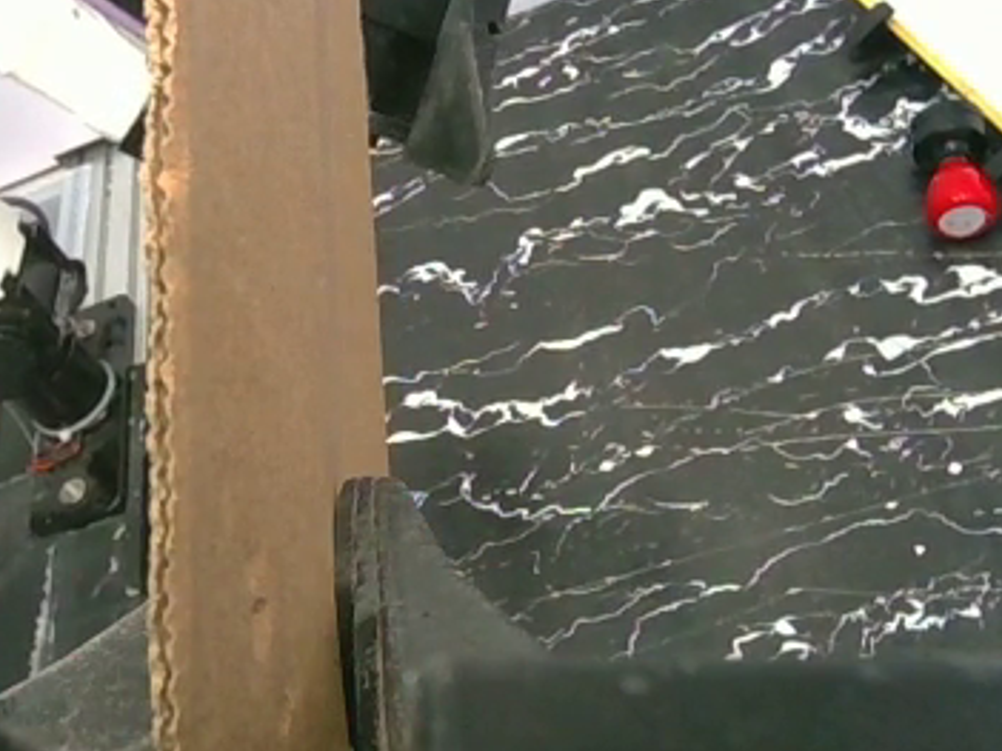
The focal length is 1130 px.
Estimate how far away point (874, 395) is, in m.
0.59
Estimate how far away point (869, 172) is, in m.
0.68
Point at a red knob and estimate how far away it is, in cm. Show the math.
Pixel: (957, 198)
Edges: (963, 158), (963, 238)
Span in the image = 238 - 158 = 80 px
Real span ≈ 4.4 cm
Distance from the camera = focal length × real span / span in the image = 1130 × 4.4 / 80 = 62.1 cm
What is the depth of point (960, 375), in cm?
57.6
